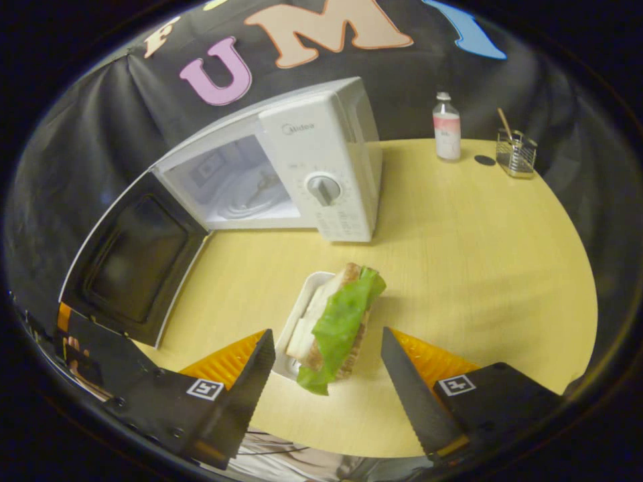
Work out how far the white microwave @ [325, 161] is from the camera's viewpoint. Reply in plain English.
The distance between the lens and the white microwave @ [325, 161] is 8.9in.
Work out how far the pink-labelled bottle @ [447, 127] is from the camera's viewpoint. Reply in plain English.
The distance between the lens and the pink-labelled bottle @ [447, 127] is 12.9in.
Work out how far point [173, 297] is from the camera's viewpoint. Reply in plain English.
The distance between the lens and point [173, 297] is 15.0in.
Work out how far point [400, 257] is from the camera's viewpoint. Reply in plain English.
The distance between the lens and point [400, 257] is 11.5in.
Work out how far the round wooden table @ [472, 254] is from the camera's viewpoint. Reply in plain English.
The distance between the lens and the round wooden table @ [472, 254] is 9.8in.
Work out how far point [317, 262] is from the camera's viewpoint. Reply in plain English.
The distance between the lens and point [317, 262] is 13.2in.
